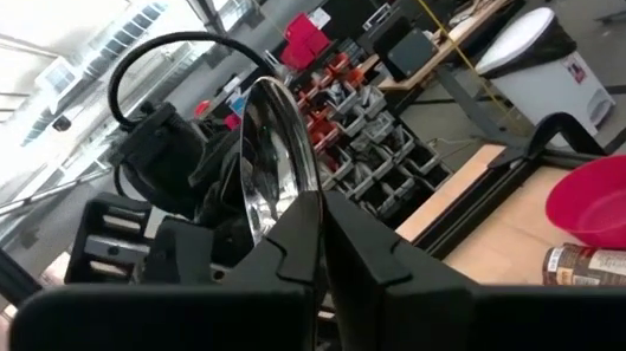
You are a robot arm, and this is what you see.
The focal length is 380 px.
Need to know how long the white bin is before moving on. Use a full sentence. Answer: Measured along its longest side, the white bin is about 25.4 inches.
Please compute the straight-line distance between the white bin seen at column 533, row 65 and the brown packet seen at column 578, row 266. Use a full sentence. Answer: Between the white bin seen at column 533, row 65 and the brown packet seen at column 578, row 266, the distance is 68.4 inches.
